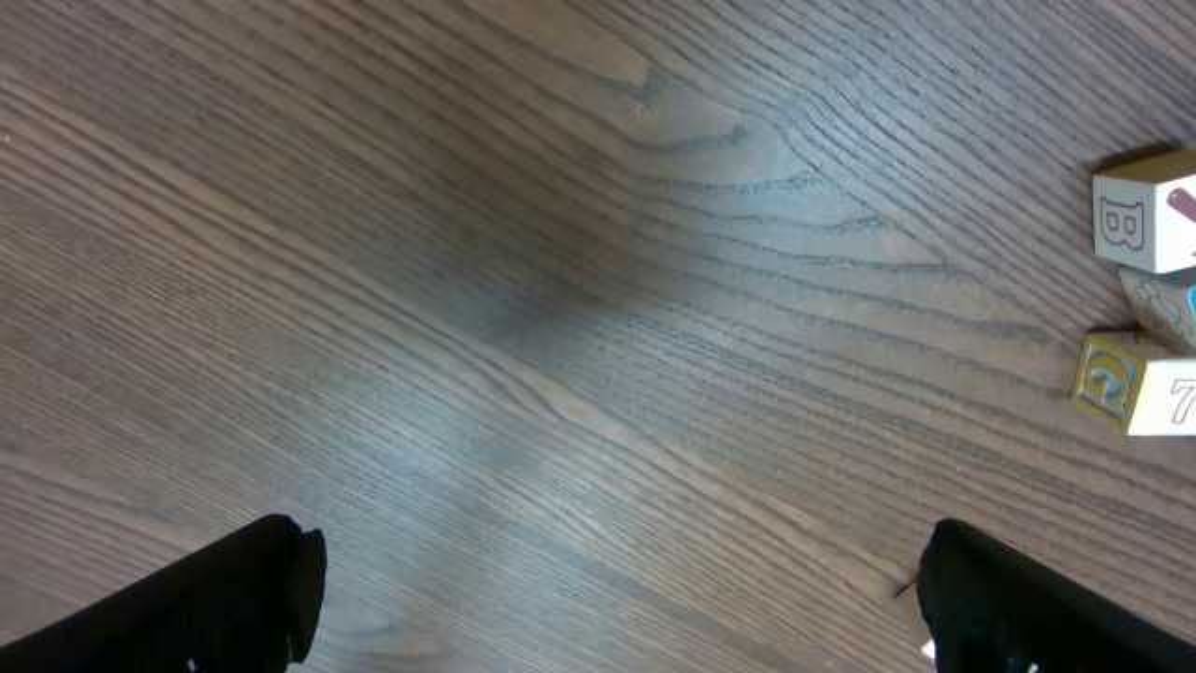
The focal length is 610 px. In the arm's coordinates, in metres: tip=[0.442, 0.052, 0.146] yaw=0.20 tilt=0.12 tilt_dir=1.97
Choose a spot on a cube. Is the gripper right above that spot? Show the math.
Cube: at (1144, 193)
Where the gripper would land: (608, 294)
Offset right in the image ≈ 0.171 m
Offset up in the image ≈ 0.045 m
Image right, in the arm's axes = (cos(yaw), sin(yaw)) = (cos(0.20), sin(0.20)) = (0.980, 0.199)
Image up, in the arm's axes = (-sin(yaw), cos(yaw)) = (-0.199, 0.980)
Move = offset right * image right + offset up * image up = 0.171 * (0.980, 0.199) + 0.045 * (-0.199, 0.980) = (0.159, 0.078) m
New position = tip + move = (0.442, 0.052) + (0.159, 0.078) = (0.601, 0.130) m
Distance to move = sqrt(0.159^2 + 0.078^2) = 0.177 m
Lined up (within 0.02 m)? 0.177 >= 0.02, so no
